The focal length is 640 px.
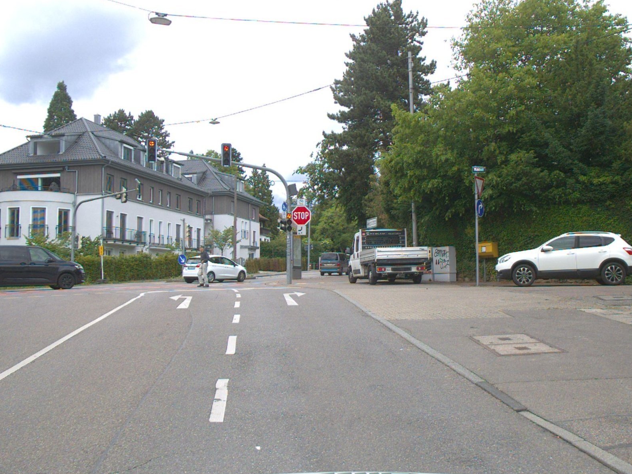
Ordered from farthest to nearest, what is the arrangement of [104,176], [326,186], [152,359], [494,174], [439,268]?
[104,176] → [326,186] → [439,268] → [494,174] → [152,359]

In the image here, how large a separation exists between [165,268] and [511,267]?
37.1m

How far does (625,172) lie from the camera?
21.6 metres

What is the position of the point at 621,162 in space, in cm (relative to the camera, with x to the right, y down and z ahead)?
(1021, -238, 2127)

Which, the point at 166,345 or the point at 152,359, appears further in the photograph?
the point at 166,345

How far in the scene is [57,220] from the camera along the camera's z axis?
5378cm

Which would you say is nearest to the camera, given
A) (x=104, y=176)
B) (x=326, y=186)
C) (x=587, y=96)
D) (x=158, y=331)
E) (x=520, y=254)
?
(x=158, y=331)

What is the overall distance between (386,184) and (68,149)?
36.0m

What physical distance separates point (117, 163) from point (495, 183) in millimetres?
40681

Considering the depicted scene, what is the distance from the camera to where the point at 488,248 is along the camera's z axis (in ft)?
81.5

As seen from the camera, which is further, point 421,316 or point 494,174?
point 494,174

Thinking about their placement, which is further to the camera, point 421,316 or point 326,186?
point 326,186

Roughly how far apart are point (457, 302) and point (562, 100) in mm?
11452

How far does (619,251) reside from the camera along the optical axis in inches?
762

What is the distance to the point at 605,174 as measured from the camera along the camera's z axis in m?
21.8

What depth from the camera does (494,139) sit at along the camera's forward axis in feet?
79.9

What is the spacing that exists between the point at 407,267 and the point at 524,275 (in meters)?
5.44

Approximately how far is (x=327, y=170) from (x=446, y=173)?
62.5 ft

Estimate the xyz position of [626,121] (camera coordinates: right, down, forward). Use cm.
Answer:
(1024, -362, 2095)

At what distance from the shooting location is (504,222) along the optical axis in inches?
972

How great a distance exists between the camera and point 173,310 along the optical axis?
14.0m

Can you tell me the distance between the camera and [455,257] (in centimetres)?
2675

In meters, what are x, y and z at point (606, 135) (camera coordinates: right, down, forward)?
(9.84, -3.29, 21.52)
